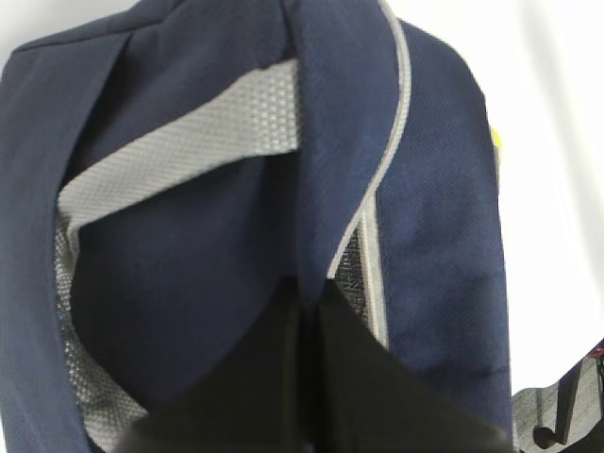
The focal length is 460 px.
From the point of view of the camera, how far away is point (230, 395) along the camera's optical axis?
0.066 m

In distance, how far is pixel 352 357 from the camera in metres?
0.081

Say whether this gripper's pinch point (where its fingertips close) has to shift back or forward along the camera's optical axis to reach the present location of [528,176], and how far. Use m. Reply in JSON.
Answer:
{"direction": "forward", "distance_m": 0.378}

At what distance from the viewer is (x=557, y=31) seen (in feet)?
1.719

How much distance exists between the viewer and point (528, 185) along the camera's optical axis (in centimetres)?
49.9

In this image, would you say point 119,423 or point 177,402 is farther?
point 119,423

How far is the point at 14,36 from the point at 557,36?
0.527 metres

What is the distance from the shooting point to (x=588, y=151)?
54.3cm

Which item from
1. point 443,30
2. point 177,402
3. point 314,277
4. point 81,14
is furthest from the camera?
point 443,30

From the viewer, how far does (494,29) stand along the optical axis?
479 mm

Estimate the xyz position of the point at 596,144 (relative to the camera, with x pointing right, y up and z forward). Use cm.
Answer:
(34.6, 7.8, 55.0)

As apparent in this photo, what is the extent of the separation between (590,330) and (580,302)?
0.121 ft

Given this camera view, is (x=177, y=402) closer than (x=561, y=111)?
Yes

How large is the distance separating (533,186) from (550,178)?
2.9 cm

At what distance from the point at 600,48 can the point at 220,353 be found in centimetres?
62.4

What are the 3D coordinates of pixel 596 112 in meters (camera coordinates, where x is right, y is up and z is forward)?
(0.347, 0.116, 0.552)

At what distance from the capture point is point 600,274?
0.547m

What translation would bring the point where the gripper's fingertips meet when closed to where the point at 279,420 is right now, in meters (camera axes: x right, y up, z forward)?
(-0.005, 0.005, -0.061)

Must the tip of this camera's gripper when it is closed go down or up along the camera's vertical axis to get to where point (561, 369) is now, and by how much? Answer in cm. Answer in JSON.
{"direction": "down", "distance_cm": 14.2}

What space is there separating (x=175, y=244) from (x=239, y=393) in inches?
2.22

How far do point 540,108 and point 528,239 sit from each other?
0.144 metres

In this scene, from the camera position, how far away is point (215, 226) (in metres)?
0.114

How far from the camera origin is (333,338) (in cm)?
8.7

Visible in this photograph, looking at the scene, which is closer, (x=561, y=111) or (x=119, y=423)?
(x=119, y=423)

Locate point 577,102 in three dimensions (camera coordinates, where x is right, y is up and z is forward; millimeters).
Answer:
(315, 125, 537)

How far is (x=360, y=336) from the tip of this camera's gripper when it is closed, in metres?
0.034

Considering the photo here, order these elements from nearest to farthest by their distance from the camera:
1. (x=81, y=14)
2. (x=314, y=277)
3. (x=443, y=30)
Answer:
(x=314, y=277) < (x=81, y=14) < (x=443, y=30)
